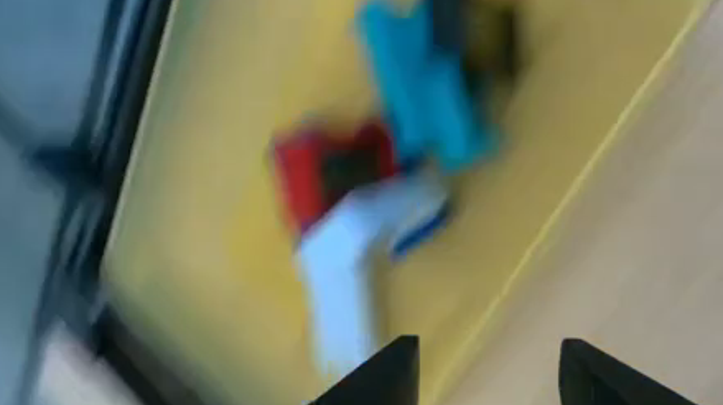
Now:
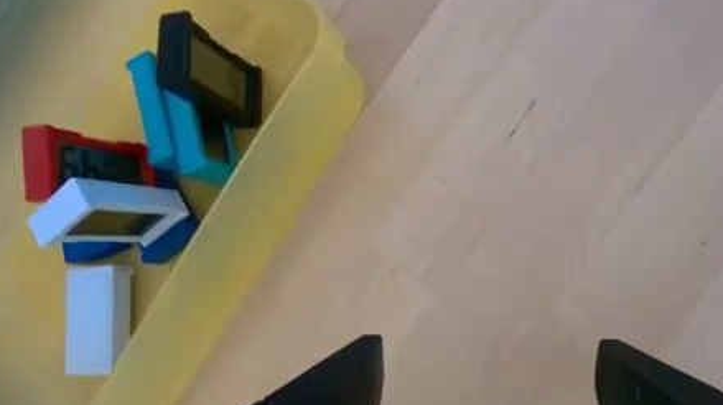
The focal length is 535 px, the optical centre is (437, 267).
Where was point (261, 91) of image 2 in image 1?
[520, 26]
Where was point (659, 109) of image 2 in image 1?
out of view
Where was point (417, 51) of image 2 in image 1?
out of view
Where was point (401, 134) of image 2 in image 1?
out of view
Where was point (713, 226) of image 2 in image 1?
out of view
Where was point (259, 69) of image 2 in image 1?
out of view
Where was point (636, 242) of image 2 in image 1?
out of view
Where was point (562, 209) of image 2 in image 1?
out of view
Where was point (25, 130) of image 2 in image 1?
[277, 142]
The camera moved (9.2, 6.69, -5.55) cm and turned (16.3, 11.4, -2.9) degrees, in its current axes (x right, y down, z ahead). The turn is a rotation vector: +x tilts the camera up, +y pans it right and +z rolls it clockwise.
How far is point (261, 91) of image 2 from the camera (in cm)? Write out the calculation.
Same point in image 1: (520, 26)
Lens distortion: small
Without the rotation = (520, 26) rotated by (-16.3, -11.4, 2.9) degrees = (417, 196)
Shift in x = 417 − 261 = 156 px
Pixels from centre = 417 − 437 = -20 px
Depth = (focal length × move right − pixels from centre × move ahead) ÷ shift = (535 × 9.2 − (-20) × (-5.55)) ÷ 156 = (4922 − 111) ÷ 156 = 4811 ÷ 156 = 30.8 cm
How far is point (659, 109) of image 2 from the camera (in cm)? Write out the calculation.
Same point in image 1: out of view, so can't triangulate
Depth by eye ≈ 24.6 cm
